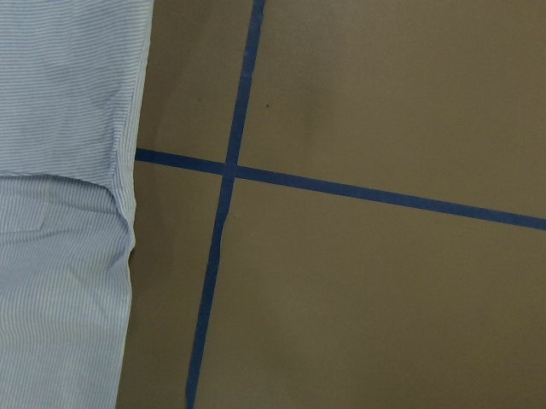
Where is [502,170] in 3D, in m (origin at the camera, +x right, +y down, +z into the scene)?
(0.197, -0.028, 0.341)

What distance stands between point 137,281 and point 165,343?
0.190 ft

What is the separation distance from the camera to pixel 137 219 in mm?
318

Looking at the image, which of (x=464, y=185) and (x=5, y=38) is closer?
(x=5, y=38)

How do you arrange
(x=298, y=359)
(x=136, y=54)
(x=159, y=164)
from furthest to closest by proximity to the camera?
1. (x=298, y=359)
2. (x=159, y=164)
3. (x=136, y=54)

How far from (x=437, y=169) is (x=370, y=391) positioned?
203mm

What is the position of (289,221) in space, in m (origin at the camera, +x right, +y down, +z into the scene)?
(0.013, 0.016, 0.330)

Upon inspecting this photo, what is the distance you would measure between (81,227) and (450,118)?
1.024 ft

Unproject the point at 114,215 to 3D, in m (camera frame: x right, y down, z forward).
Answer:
(-0.125, 0.009, 0.310)

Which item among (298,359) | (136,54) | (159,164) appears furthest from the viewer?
(298,359)

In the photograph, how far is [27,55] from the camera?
0.296m

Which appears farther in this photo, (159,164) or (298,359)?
(298,359)

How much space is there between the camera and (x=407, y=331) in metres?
0.347

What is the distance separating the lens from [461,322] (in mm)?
351

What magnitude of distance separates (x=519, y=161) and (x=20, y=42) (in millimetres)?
414

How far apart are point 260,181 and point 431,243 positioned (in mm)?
157

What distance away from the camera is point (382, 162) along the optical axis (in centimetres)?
33.2

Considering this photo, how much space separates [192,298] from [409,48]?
27.4cm

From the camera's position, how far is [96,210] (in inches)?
12.20

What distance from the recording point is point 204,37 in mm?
311

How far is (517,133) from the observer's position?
339 millimetres

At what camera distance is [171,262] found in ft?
1.063

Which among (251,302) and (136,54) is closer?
(136,54)
